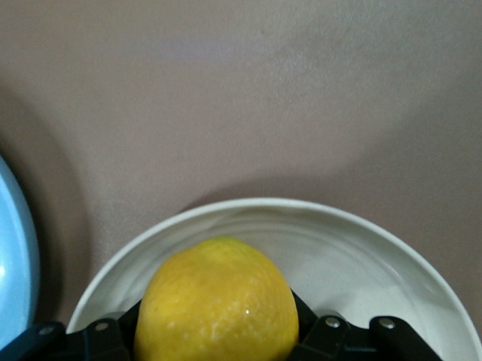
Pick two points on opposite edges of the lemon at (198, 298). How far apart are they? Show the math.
True span: about 5.9 cm
Opposite edges: (142, 298), (294, 298)
Apparent span = 294 - 142 = 152 px
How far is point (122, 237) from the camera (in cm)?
14.8
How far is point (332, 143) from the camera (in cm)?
13.9
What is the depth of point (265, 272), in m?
0.114
